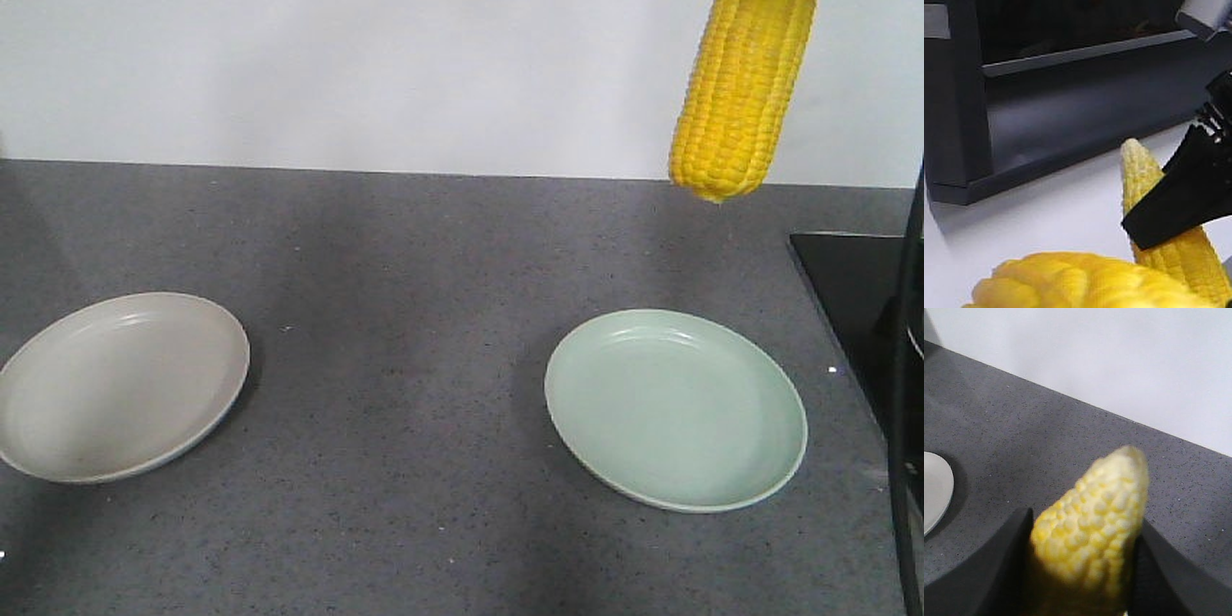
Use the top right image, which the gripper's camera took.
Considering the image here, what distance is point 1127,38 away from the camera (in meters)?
0.819

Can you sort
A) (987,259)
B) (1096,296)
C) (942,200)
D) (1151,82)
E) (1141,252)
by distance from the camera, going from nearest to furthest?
(1096,296) < (1141,252) < (942,200) < (987,259) < (1151,82)

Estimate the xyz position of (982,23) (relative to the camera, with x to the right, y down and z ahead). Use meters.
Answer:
(-0.090, -0.122, 0.636)

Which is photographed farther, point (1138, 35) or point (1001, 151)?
point (1138, 35)

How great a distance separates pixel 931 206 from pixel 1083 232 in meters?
0.250

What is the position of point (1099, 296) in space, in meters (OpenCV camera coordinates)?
(0.003, 0.021, 0.096)

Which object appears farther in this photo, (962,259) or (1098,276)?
(962,259)

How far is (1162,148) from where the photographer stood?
3.306 feet

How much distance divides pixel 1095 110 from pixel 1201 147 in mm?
422

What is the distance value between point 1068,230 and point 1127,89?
0.196 metres

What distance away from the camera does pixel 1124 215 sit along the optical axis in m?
0.400

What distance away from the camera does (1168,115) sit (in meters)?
0.907

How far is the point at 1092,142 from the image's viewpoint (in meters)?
0.789

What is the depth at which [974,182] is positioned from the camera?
639 mm

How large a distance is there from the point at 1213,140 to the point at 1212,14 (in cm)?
7.1

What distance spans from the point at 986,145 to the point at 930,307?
7.24 inches

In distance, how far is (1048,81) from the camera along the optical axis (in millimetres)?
722

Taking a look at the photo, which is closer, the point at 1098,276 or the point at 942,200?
the point at 1098,276

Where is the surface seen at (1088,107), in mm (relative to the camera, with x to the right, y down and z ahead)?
(12, -55, 782)

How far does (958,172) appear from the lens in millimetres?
637

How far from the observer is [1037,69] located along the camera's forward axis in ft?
2.321

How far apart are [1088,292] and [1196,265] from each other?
0.297m

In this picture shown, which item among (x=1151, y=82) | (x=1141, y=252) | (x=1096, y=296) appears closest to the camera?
(x=1096, y=296)
